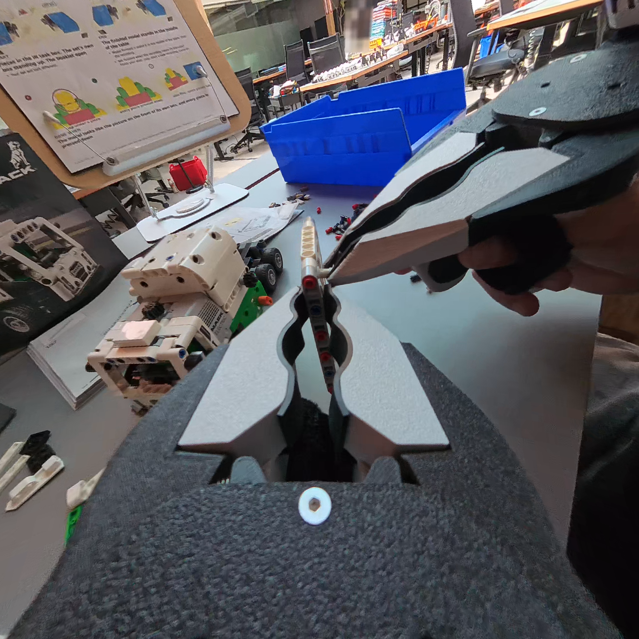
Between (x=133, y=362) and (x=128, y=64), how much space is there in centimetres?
51.2

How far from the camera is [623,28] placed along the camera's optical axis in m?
0.11

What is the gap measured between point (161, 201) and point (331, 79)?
2366 millimetres

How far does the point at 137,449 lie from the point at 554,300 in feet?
0.89

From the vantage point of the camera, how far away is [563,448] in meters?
0.14

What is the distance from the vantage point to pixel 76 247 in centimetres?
36.1

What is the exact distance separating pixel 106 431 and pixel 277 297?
18.9cm

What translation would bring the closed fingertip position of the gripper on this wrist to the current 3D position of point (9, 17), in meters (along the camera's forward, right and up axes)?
(0.200, -0.408, 0.383)

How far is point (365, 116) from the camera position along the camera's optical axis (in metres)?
0.36

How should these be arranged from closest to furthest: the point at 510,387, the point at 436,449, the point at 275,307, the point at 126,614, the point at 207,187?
the point at 126,614 < the point at 436,449 < the point at 275,307 < the point at 510,387 < the point at 207,187

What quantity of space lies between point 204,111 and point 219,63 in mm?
97

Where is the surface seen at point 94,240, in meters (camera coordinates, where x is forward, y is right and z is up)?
(0.375, -0.315, 0.110)

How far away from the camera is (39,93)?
0.37 meters

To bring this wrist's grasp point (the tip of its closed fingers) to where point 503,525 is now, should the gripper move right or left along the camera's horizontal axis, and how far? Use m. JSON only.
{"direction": "right", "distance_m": 0.035}

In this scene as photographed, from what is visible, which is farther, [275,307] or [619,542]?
[619,542]

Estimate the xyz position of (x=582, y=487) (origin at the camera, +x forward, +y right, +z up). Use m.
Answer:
(0.224, 0.220, -0.140)

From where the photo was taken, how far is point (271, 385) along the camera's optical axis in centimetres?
7.9

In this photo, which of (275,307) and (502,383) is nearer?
(275,307)

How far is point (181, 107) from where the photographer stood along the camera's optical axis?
44.0 cm

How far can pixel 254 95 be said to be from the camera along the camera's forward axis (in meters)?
4.09

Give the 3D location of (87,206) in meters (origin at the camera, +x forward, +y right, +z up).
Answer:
(1.380, -1.193, 0.582)

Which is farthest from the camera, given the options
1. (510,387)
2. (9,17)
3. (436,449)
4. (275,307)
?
(9,17)

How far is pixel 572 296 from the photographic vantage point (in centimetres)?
20.7

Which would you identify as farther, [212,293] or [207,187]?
[207,187]

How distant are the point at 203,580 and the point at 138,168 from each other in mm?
537

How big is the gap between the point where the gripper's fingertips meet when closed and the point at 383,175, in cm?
35.1

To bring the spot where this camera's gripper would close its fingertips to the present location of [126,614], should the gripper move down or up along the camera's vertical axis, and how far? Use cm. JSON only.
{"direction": "down", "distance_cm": 5.6}
